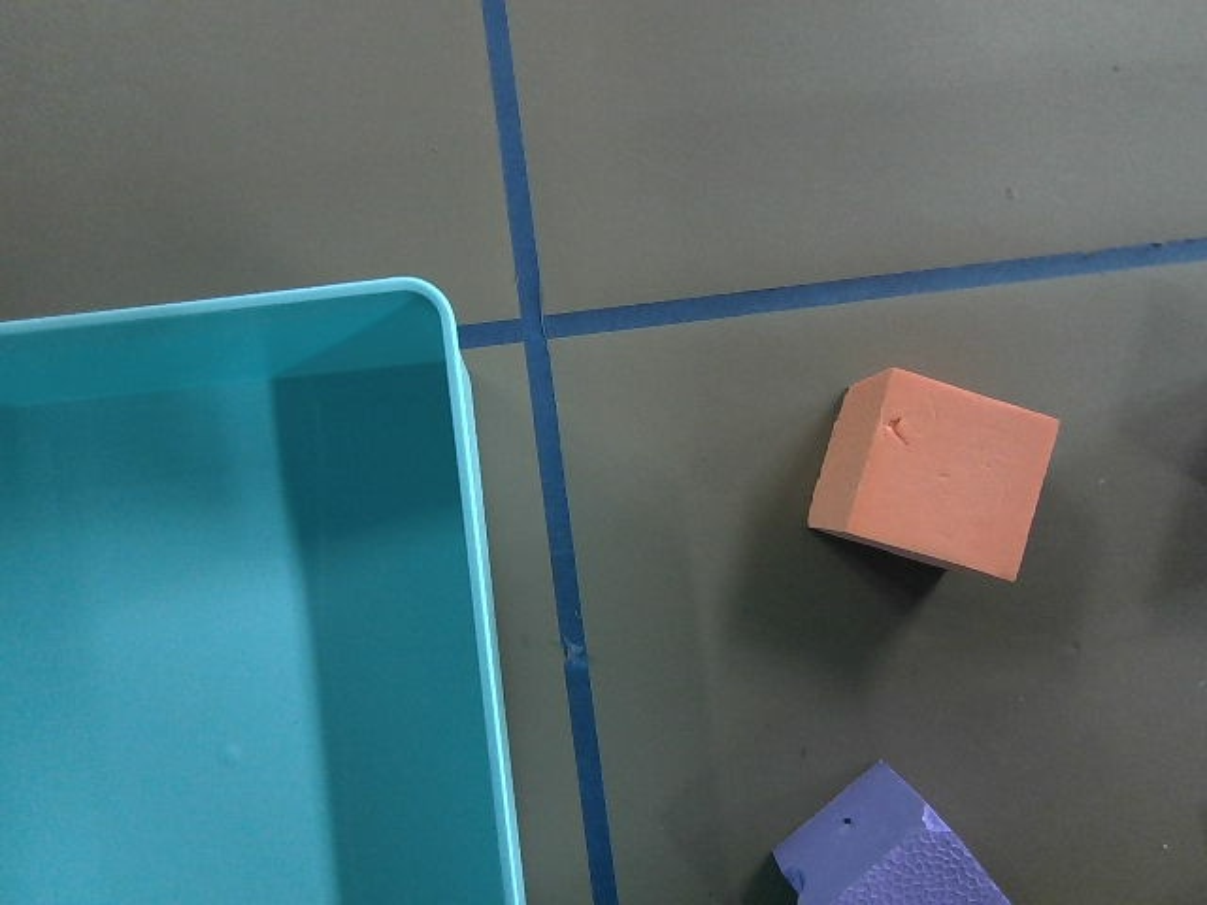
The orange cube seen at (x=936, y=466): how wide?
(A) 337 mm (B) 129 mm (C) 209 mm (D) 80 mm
(D)

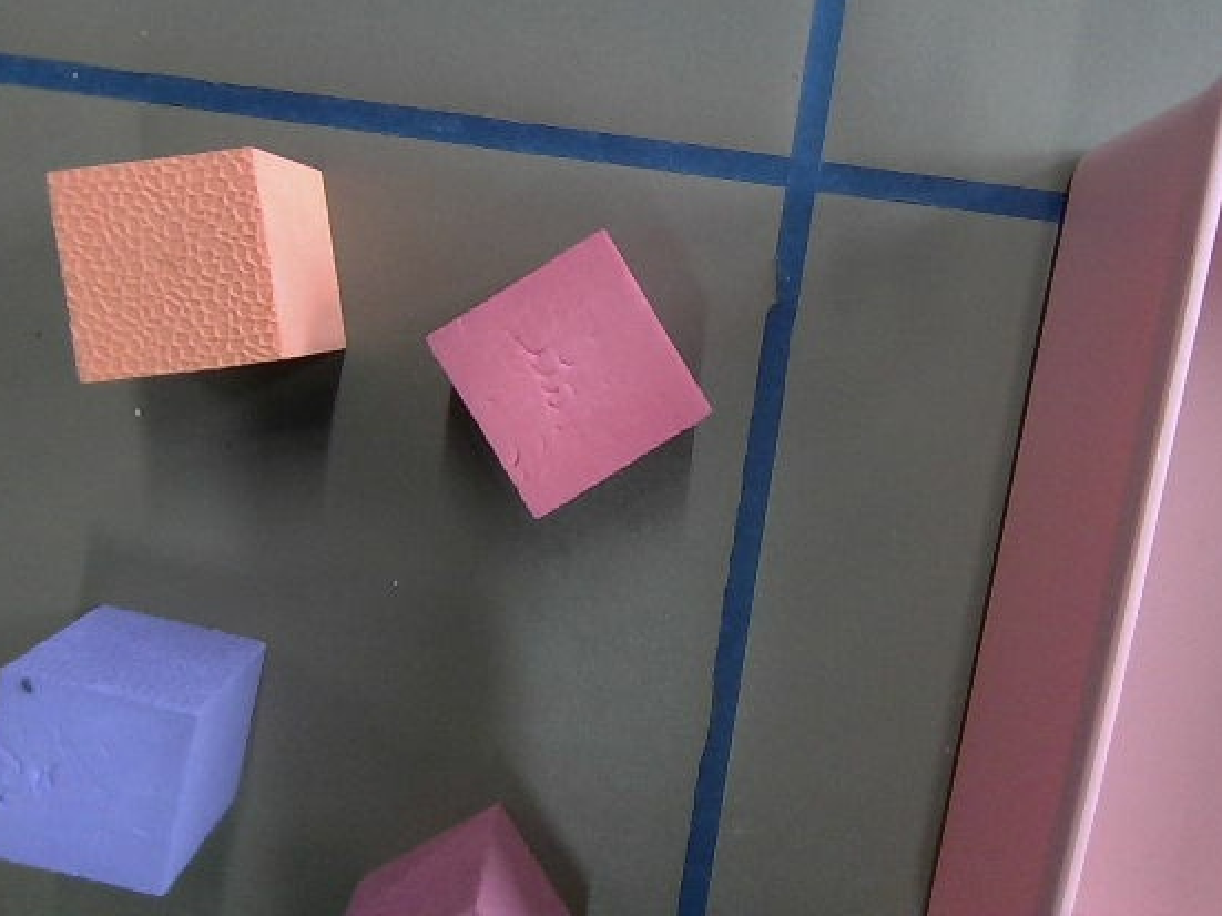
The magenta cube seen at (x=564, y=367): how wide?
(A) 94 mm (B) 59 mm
(B)

